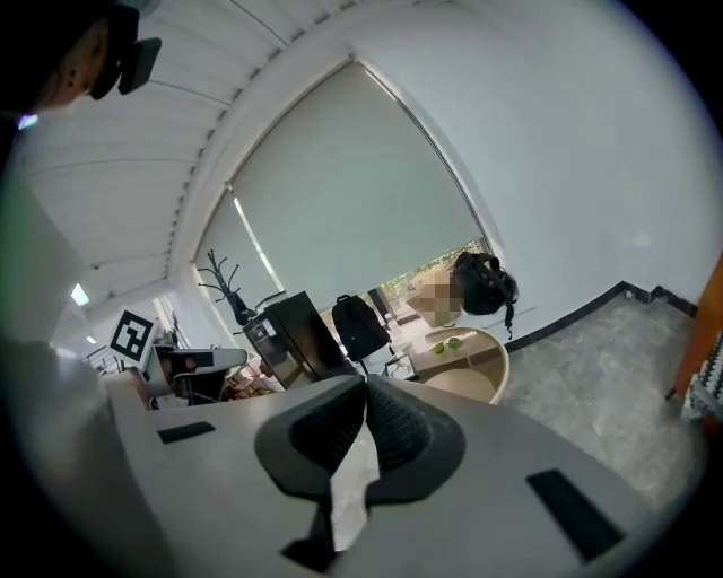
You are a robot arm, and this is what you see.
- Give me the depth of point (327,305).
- The camera is 1.665 m from point (327,305).
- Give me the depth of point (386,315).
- The camera is 1.383 m from point (386,315).
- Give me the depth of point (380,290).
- The camera is 1.536 m from point (380,290).
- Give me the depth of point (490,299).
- The camera is 0.900 m from point (490,299).
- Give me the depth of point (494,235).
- The camera is 0.914 m from point (494,235).
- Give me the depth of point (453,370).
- The camera is 0.693 m from point (453,370).
